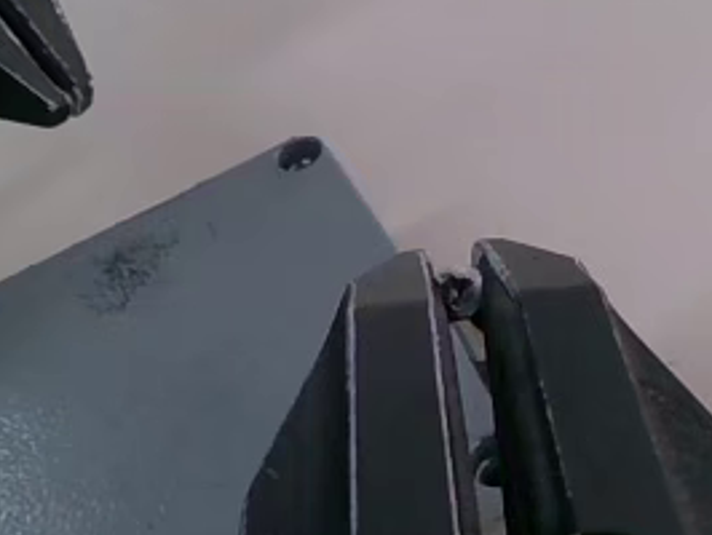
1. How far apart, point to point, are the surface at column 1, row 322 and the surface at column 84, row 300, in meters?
0.014 meters
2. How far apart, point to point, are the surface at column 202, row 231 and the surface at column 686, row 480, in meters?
0.109 meters
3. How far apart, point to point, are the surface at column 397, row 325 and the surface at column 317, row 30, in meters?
0.213 meters
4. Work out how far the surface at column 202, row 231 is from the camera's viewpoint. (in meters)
0.164 meters
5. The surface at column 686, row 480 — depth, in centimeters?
6.6 centimeters
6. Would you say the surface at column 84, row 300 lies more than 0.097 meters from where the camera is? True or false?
true
